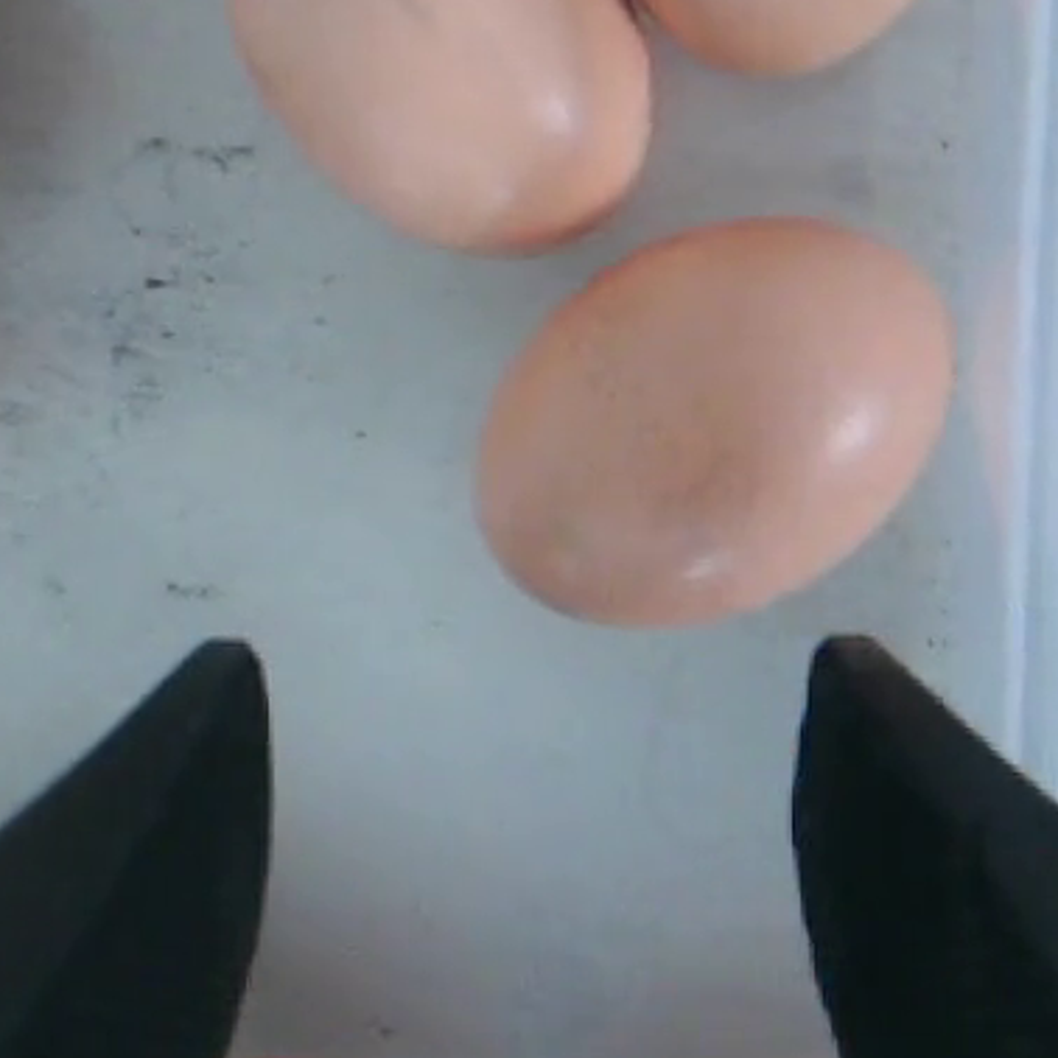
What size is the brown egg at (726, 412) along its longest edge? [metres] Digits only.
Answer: 0.053
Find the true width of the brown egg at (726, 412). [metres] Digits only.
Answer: 0.038
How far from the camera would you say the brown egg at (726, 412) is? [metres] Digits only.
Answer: 0.139
